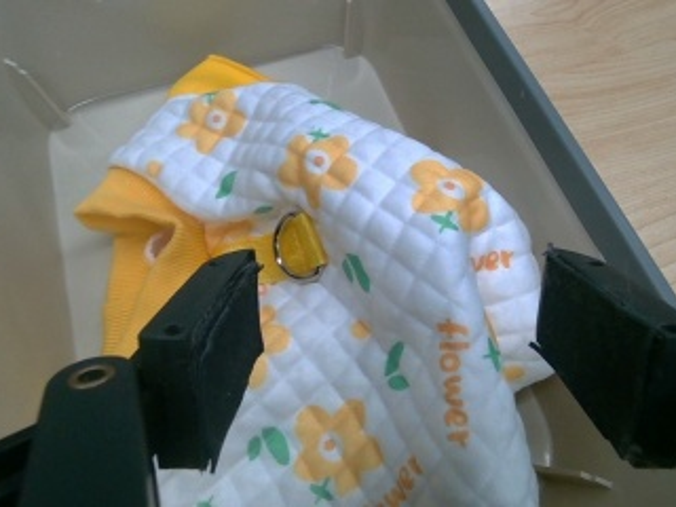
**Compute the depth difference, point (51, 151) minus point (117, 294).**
4.2 cm.

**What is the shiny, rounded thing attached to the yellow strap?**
It is a metal D-shaped ring.

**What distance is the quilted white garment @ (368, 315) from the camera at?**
14.6 cm.

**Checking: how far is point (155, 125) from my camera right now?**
20.1 cm.

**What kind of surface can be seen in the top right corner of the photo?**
It is a smooth, light-coloured surface with a wood grain.

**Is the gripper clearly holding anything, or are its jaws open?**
Jaws open, not clearly holding anything

